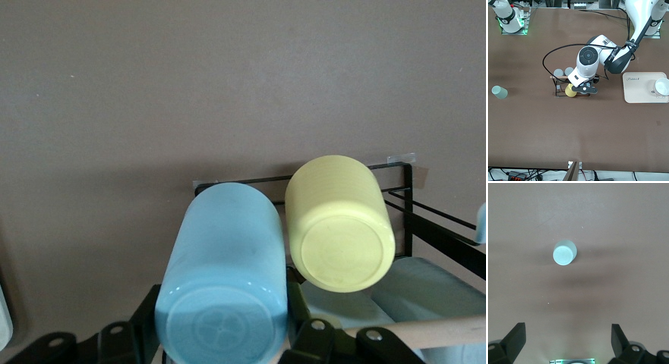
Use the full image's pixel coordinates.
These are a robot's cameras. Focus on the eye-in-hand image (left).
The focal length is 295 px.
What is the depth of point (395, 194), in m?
0.320
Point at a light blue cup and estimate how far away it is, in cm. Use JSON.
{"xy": [224, 274], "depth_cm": 11.7}
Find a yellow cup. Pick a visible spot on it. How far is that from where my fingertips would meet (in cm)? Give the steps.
Where the fingertips would meet: at (227, 296), depth ≈ 16.4 cm
Yellow cup: at (342, 227), depth ≈ 15.7 cm
Ahead = object depth - fingertip depth = 15.7 - 16.4 = -0.7 cm
Right of the fingertips ≈ 6.2 cm
Down from the fingertips ≈ -4.0 cm
Distance = √(ahead² + right² + down²) = √((-0.7)² + 6.2² + (-4.0)²) = 7.4 cm
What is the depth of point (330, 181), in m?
0.180
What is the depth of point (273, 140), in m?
0.306
